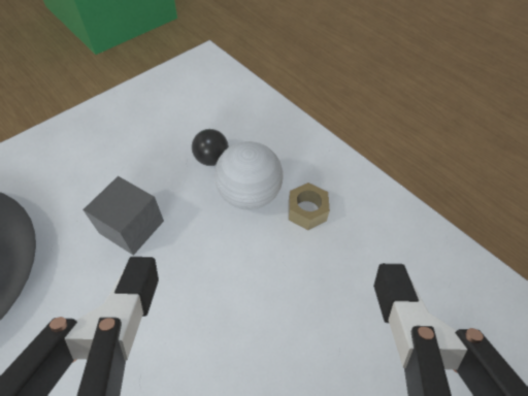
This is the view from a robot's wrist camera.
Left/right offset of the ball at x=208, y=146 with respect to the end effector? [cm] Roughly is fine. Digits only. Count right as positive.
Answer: -6
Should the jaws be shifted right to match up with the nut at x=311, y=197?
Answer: Yes.
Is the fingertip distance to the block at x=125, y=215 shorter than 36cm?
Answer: Yes.
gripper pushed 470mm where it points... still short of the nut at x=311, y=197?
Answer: No.
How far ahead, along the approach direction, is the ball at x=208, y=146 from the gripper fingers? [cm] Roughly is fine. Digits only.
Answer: 25
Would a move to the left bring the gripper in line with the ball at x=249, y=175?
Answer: Yes.
